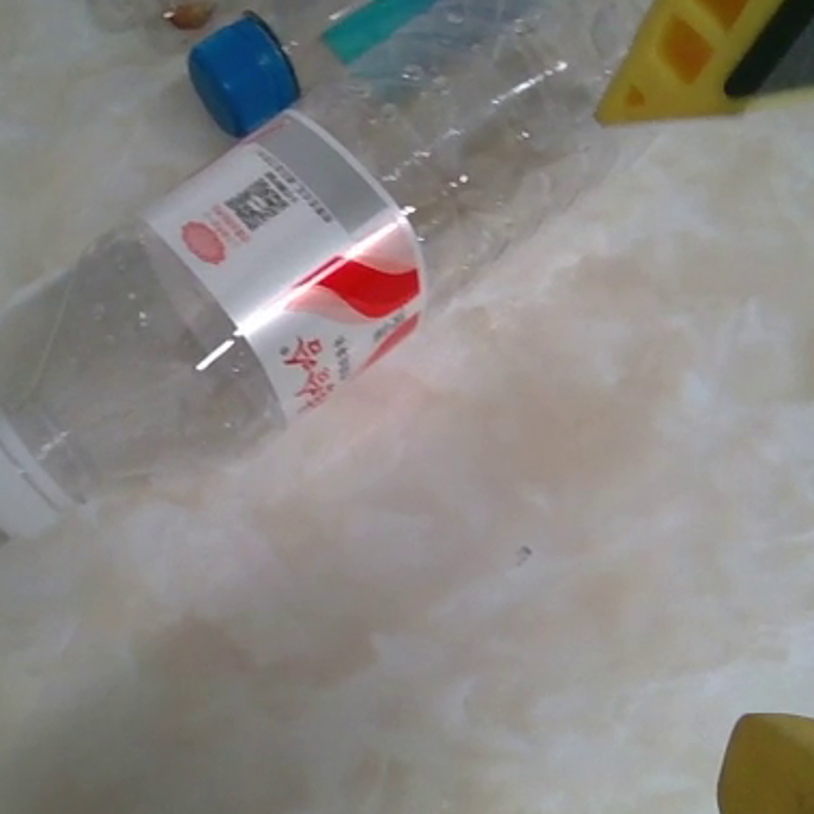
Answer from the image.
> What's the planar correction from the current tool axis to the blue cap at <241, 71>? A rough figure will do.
2cm left, 6cm up
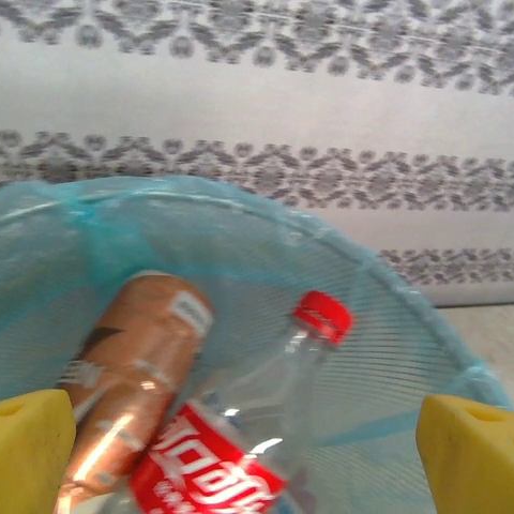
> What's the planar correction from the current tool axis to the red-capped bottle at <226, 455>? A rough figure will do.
1cm left, 8cm down
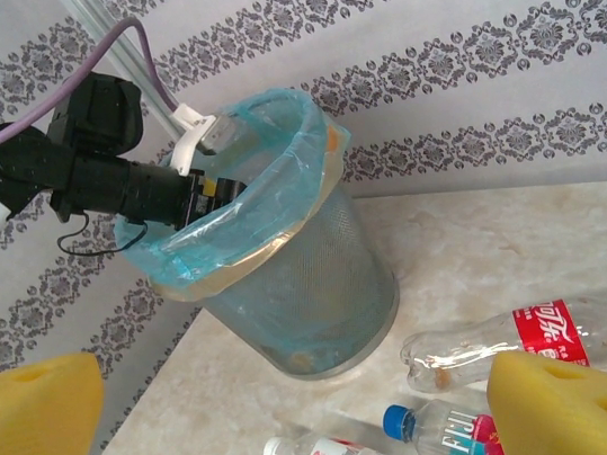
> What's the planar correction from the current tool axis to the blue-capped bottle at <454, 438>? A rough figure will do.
14cm right, 26cm down
